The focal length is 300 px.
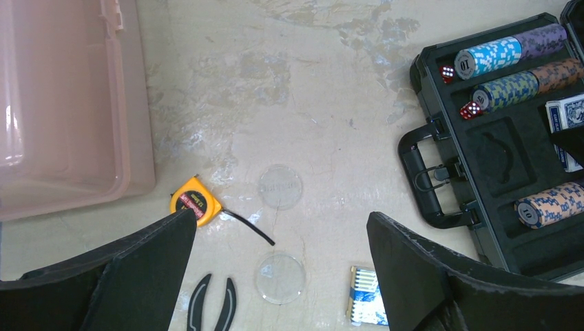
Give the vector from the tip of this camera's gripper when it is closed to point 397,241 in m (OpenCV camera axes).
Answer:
(0.043, 0.002, -0.043)

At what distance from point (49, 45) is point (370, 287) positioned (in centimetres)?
41.1

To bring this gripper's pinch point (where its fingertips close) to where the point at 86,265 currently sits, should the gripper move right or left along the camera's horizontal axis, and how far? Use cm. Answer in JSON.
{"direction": "left", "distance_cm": 4.8}

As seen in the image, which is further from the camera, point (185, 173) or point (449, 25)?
point (449, 25)

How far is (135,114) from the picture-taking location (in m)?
0.340

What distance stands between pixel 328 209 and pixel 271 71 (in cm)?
21.5

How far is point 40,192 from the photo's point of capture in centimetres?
23.5

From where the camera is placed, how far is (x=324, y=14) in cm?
45.1

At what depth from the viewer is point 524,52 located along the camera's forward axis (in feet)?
1.265

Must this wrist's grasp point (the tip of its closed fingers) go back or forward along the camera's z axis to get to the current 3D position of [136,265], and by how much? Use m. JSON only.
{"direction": "back", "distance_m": 0.058}

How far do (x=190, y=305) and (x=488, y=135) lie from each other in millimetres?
449

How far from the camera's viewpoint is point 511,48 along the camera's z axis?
38.1cm

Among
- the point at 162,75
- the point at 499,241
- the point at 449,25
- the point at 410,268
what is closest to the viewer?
the point at 410,268

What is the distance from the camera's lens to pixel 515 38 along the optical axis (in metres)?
0.386

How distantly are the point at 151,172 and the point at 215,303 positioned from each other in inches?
7.44

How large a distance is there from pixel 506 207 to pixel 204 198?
39.4 centimetres

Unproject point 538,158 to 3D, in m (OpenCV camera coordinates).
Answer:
(0.314, -0.010, 0.379)

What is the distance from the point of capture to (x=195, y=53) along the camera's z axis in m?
0.432

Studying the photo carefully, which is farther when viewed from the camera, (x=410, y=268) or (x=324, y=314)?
(x=324, y=314)

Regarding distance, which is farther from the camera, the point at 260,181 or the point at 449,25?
the point at 449,25

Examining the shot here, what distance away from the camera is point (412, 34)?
454mm

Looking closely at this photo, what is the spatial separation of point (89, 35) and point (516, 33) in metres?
0.515

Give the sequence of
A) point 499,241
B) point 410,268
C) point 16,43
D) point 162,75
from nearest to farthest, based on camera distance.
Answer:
point 410,268 → point 16,43 → point 499,241 → point 162,75

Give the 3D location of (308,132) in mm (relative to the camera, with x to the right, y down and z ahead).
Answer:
(18, -48, 424)

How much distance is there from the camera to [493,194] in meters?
0.381

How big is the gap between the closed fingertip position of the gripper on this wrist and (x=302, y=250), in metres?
0.268

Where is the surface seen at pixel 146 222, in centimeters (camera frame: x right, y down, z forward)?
(-20.0, 7.4, 39.5)
